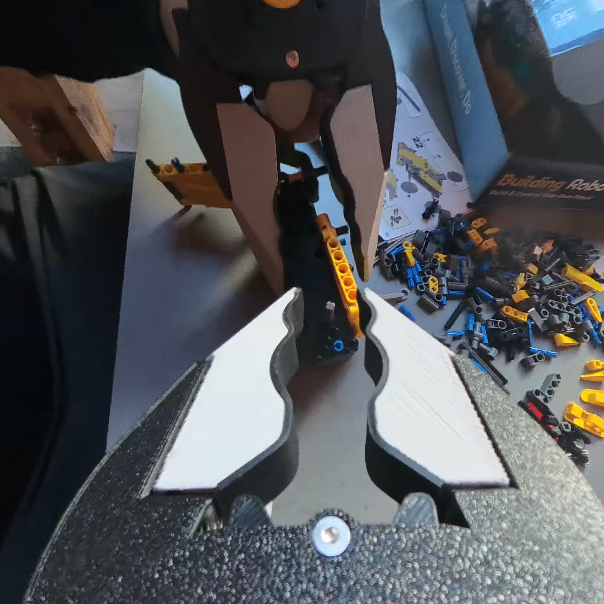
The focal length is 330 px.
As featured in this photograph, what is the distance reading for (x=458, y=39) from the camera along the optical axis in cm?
33.4

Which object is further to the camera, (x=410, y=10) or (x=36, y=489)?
(x=410, y=10)

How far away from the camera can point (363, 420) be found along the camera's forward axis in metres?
0.22

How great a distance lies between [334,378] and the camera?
0.753 ft

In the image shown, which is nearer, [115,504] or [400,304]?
[115,504]

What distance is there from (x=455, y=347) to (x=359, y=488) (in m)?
0.13

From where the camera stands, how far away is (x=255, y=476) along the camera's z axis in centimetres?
6.4

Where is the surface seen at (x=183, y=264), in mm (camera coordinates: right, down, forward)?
(-86, -25, 256)

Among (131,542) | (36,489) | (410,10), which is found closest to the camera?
(131,542)

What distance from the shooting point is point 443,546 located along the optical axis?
4.5 centimetres

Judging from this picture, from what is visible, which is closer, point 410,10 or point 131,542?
point 131,542

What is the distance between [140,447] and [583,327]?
1.063ft

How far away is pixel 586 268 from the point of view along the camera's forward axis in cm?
27.6

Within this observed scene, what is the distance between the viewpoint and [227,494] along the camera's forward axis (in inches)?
2.42

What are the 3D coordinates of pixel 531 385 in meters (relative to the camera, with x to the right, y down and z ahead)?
(0.183, 0.068, 0.238)

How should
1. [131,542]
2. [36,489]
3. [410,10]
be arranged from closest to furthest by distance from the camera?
[131,542] → [36,489] → [410,10]

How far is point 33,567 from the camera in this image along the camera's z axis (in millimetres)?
239

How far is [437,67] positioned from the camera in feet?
1.25

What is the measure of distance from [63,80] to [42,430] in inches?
37.57

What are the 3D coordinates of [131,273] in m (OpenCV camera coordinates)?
(-0.119, -0.017, 0.249)

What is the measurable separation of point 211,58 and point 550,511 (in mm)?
191

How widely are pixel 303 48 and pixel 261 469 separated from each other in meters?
0.17

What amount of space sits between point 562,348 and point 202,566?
0.31 metres
